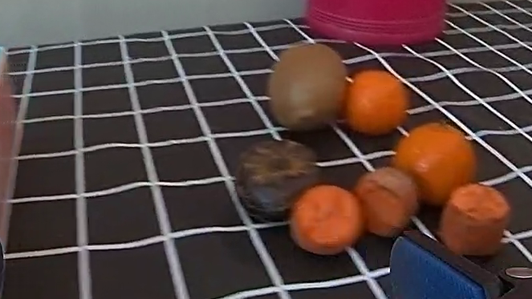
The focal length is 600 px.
Which side of the frame, right or left, would you cut away to lose the orange located at <379, 99> while keeping the dark wrinkled fruit located at <276, 172>?
Answer:
Right
With x counting up from the image's left edge, would assigning the orange located at <379, 99>'s x to the dark wrinkled fruit located at <276, 172> by mistake give an x that is too small or too large?
Answer:
Too large
For a loop over y counting down from height-1 in top-left-origin pixel coordinates, which is reached first, the dark wrinkled fruit located at <276, 172> or the orange located at <379, 99>?
Answer:
The dark wrinkled fruit
Printing this photo line by line beginning at the top, would the dark wrinkled fruit located at <276, 172> start printing later than the orange located at <379, 99>?
Answer:
Yes
